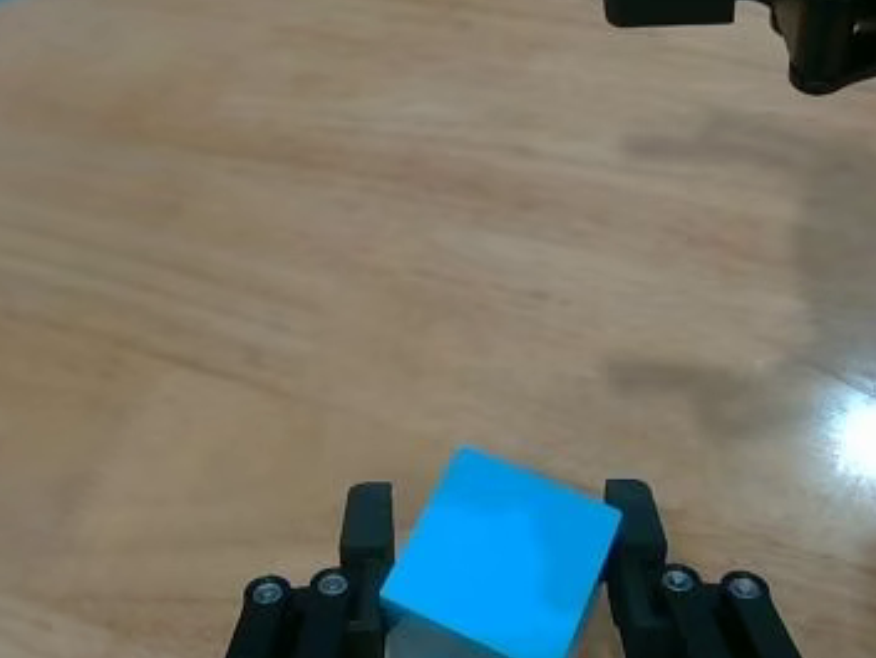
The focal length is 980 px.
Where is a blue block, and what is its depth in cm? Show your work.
Pixel: (490, 587)
Endpoints: (402, 554), (585, 615)
Apparent size = √((585 - 402)² + (615 - 554)²) = 193 px
True size ≈ 2.8 cm
Distance = focal length × true size / apparent size = 980 × 2.8 / 193 = 14.2 cm
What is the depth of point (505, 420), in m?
0.27
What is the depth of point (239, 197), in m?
0.33
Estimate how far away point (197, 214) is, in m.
0.33
